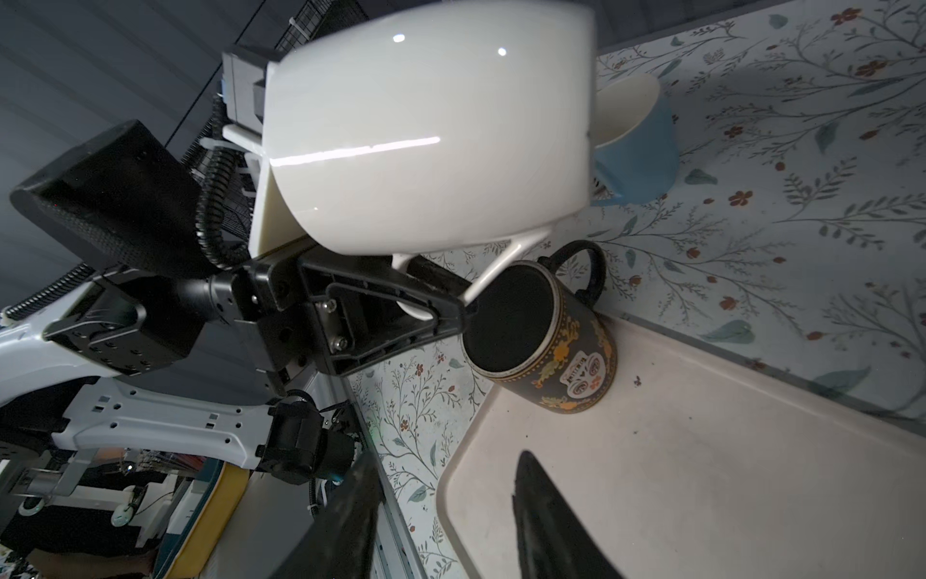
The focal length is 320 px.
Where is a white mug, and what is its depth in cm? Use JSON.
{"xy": [429, 113], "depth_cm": 9.1}
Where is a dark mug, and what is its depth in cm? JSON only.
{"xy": [538, 344], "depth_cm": 24.3}
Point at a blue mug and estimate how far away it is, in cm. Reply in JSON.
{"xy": [634, 155], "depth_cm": 30.6}
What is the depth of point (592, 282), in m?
0.337
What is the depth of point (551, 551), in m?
0.064
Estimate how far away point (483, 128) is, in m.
0.089
